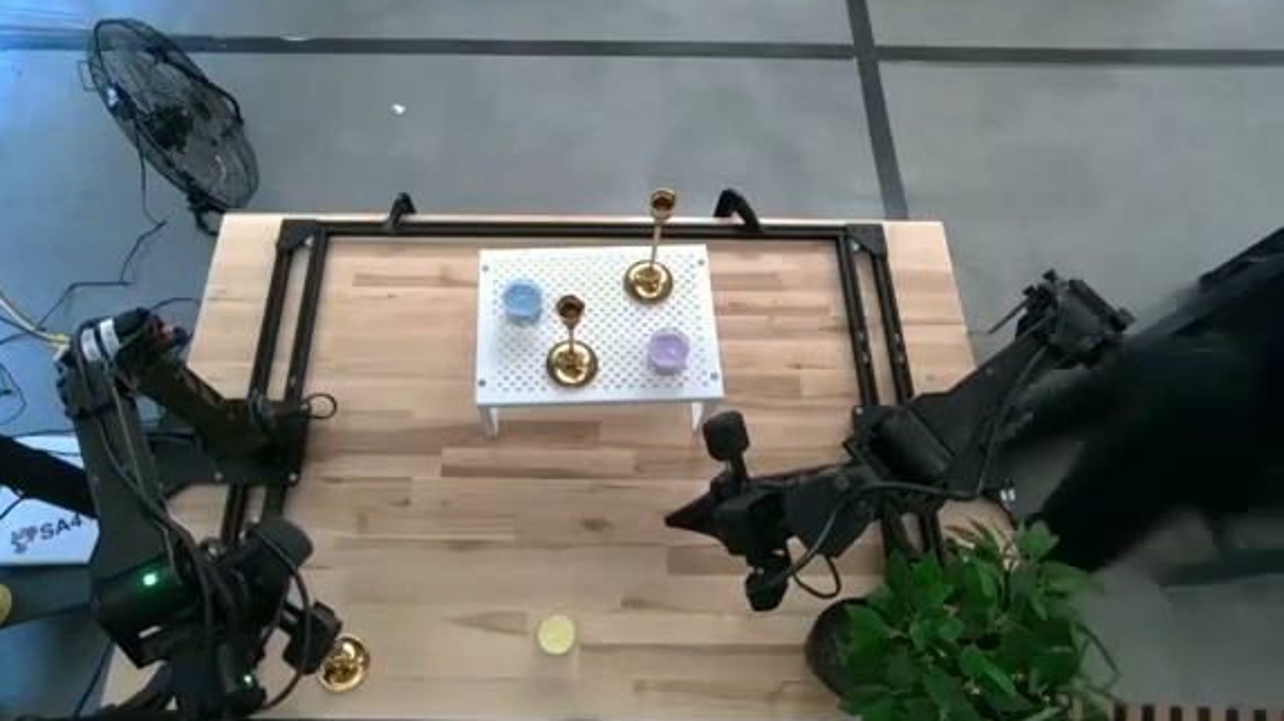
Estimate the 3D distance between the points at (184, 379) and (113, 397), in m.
0.176
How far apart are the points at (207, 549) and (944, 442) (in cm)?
70.9
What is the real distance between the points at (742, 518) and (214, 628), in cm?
44.6
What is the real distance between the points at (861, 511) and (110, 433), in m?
0.608
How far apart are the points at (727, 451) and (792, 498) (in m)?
0.070
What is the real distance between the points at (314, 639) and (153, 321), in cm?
34.2
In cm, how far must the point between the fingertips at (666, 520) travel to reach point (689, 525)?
2.9
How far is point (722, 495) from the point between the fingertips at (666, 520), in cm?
7.8
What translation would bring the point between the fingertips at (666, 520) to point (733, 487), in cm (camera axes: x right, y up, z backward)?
5.5, 4.7, 5.9
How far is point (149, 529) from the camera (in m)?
0.556
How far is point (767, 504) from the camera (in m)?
0.632
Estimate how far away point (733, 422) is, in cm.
68.4
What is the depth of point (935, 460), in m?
0.597
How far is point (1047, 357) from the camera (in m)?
0.627
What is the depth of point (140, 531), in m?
0.556
